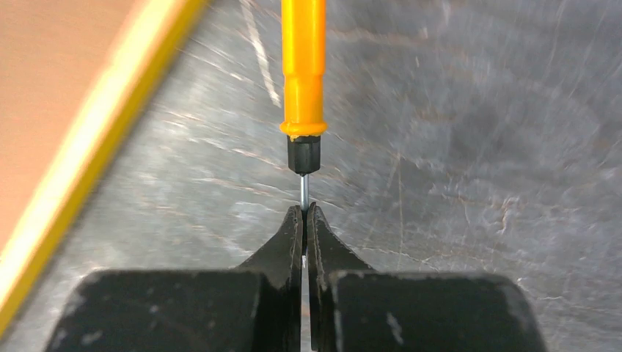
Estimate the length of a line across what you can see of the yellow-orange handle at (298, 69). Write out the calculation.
Real size ≈ 1.5 cm
Edges: (283, 69), (324, 69)
Size in the image = 324 − 283 = 41 px
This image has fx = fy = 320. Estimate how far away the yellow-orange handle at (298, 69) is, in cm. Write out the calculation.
Depth = focal length × real size / size in the image = 320 × 1.5 / 41 = 11.7 cm
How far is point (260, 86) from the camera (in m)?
0.179
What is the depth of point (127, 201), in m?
0.202
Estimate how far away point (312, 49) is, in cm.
11.4
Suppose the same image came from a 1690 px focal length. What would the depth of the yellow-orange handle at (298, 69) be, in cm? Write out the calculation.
Depth = focal length × real size / size in the image = 1690 × 1.5 / 41 = 61.8 cm
